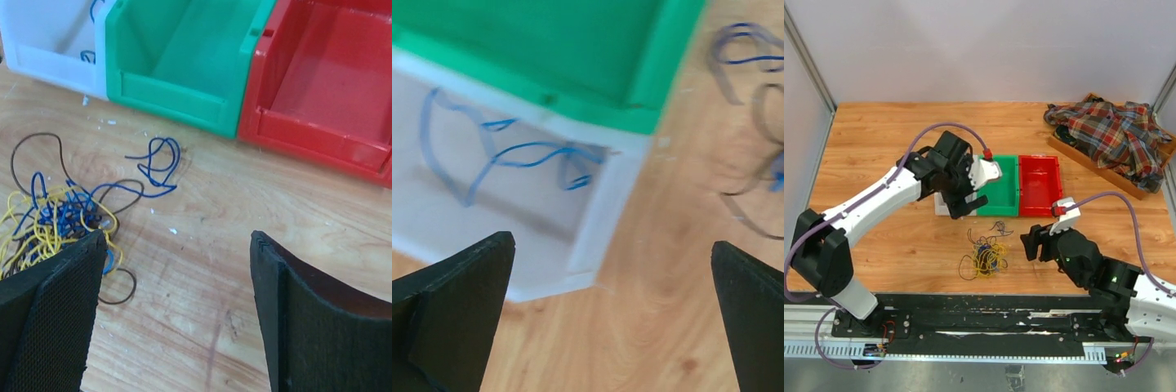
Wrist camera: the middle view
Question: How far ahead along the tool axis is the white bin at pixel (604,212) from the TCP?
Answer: Something like 6 centimetres.

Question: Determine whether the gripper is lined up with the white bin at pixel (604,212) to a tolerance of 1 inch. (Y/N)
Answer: N

